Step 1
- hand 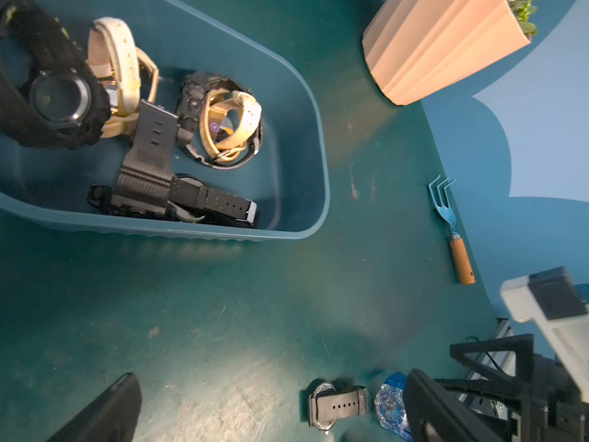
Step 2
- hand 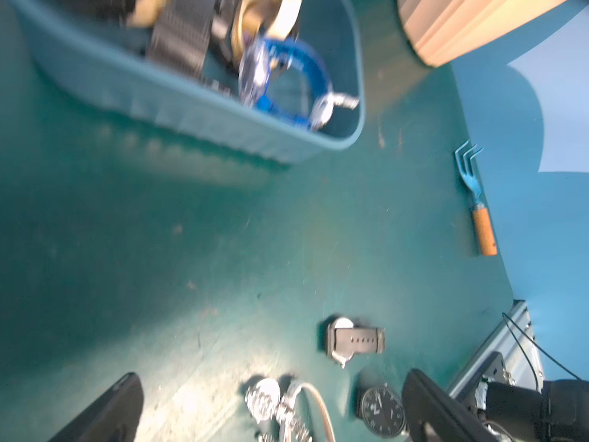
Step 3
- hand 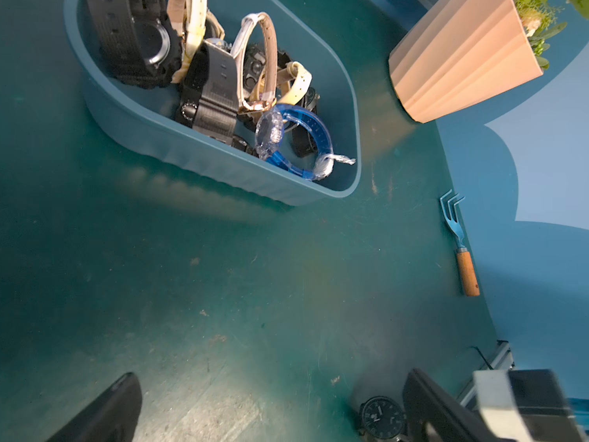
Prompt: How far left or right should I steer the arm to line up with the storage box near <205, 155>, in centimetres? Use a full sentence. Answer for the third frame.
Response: The horizontal offset in the image from the tool tip to the storage box near <205, 155> is 4.7 cm to the left.

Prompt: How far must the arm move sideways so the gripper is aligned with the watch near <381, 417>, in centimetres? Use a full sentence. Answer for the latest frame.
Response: Lining my fingers up with the watch near <381, 417> takes a sideways move of 10.9 cm to the right.

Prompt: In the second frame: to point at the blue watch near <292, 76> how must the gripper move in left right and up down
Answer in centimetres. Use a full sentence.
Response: For the TCP to aim directly at the blue watch near <292, 76>, the required in-plane correction is 2.0 cm to the right and 9.0 cm up.

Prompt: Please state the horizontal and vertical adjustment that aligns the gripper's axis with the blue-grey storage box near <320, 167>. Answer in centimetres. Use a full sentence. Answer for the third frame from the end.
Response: The alignment correction needed for the blue-grey storage box near <320, 167> in the gripper's frame is 4.4 cm to the right and 1.9 cm up.

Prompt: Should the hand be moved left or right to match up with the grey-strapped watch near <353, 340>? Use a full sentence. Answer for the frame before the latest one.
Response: To center on the grey-strapped watch near <353, 340>, the arm must translate right.

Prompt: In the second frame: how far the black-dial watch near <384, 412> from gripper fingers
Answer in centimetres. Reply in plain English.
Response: Distance from the fingertips to the black-dial watch near <384, 412>: 21.3 cm.

